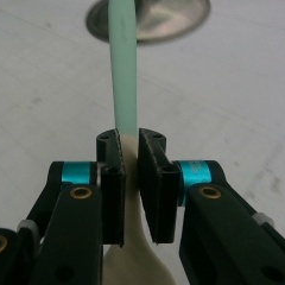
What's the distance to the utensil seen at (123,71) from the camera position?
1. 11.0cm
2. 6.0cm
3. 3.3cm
1. 11.0cm
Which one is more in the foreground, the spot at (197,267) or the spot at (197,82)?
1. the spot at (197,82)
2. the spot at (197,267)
2. the spot at (197,267)
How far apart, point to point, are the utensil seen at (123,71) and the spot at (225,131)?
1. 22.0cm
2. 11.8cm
2. 11.8cm
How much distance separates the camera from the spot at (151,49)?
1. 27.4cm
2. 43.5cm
1. 27.4cm
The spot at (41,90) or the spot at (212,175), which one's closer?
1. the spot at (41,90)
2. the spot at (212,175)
2. the spot at (212,175)
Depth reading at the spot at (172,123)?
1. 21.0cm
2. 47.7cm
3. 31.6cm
1. 21.0cm
